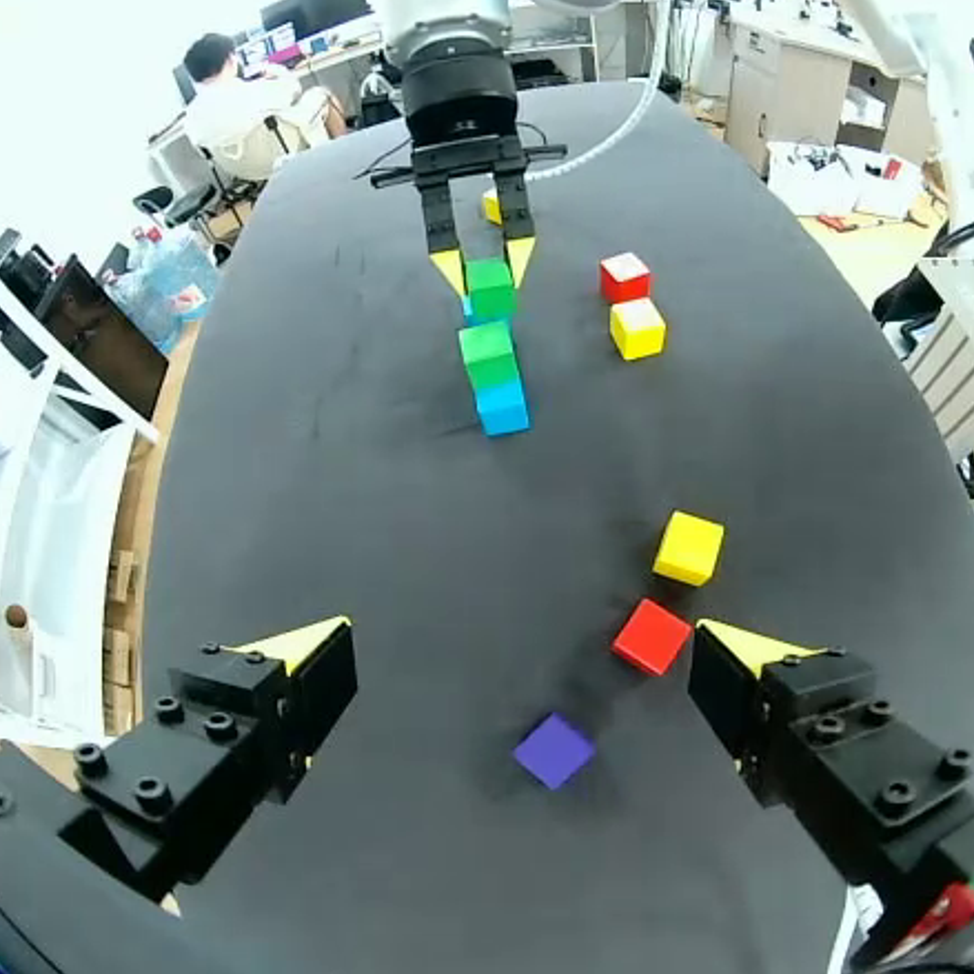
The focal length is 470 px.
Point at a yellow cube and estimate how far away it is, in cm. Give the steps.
Location: (691, 544)
Endpoints: (679, 582), (700, 518)
Size in pixels = √((700 - 679)² + (582 - 518)²) = 67 px
Actual size ≈ 3.7 cm
Depth = focal length × actual size / size in pixels = 470 × 3.7 / 67 = 26.0 cm
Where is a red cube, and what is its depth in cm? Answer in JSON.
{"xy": [653, 635], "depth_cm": 22.1}
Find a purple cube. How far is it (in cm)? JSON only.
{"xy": [553, 748], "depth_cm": 20.0}
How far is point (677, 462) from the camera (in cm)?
29.3
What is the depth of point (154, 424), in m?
1.40
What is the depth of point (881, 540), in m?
0.24
